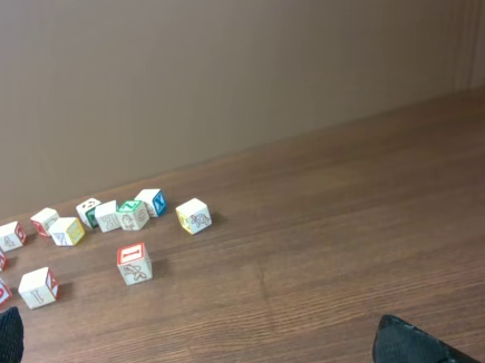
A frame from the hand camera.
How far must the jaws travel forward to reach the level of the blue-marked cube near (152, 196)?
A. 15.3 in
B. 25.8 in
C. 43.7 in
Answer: A.
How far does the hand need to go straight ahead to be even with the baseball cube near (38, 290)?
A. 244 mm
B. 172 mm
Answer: A.
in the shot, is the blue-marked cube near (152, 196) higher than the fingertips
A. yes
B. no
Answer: A.
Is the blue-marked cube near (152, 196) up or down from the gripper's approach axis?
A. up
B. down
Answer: B.
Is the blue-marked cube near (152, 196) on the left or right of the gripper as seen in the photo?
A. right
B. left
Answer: B.
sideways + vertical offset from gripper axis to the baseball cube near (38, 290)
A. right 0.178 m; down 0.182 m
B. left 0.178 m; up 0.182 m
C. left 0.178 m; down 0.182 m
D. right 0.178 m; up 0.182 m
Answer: C.
